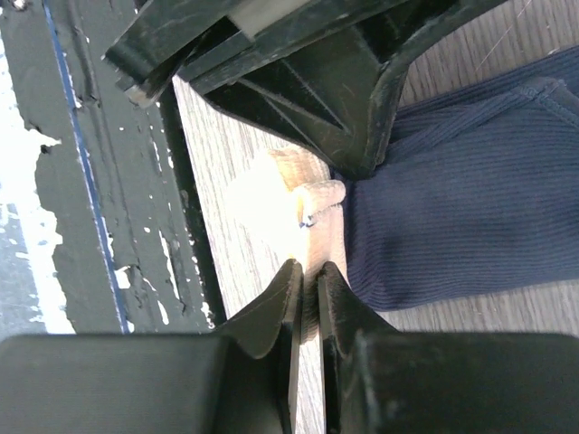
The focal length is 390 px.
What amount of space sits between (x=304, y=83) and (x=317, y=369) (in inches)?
5.53

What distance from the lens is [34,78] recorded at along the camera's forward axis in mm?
249

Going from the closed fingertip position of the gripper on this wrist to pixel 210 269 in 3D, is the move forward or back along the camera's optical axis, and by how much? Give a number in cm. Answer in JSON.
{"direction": "forward", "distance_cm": 6.9}

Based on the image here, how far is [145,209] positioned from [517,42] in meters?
0.201

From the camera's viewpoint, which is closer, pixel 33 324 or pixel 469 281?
pixel 469 281

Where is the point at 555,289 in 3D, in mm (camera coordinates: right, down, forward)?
(109, 30, 152)

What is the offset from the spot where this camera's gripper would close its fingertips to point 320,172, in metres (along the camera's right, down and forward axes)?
(0.006, -0.038, 0.011)

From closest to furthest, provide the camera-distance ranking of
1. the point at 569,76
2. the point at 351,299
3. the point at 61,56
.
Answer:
the point at 351,299, the point at 569,76, the point at 61,56

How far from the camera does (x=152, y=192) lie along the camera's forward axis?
22.6 centimetres

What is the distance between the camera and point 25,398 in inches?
1.28

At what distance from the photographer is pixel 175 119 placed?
21.9cm

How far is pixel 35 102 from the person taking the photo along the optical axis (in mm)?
250

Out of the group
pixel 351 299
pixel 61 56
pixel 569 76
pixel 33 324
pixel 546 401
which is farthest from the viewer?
pixel 33 324

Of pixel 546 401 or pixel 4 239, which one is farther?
pixel 4 239

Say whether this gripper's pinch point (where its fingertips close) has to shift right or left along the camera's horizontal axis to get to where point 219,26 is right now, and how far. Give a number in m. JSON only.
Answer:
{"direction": "left", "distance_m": 0.024}

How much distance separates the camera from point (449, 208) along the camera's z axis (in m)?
0.152

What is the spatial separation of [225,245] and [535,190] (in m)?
0.146

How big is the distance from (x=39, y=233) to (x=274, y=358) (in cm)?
25.7

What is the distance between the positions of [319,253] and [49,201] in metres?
0.199

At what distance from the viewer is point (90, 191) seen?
0.240 m

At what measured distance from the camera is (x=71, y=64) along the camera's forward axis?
23.8 cm

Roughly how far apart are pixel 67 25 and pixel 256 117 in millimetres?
172

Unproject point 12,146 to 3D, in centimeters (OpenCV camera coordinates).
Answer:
(-17.7, -4.5, 26.1)

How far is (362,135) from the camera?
0.134 m

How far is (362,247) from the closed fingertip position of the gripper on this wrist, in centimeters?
3.2

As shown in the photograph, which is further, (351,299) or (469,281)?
(469,281)

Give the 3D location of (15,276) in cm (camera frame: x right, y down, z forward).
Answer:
(-18.2, 4.0, 27.1)
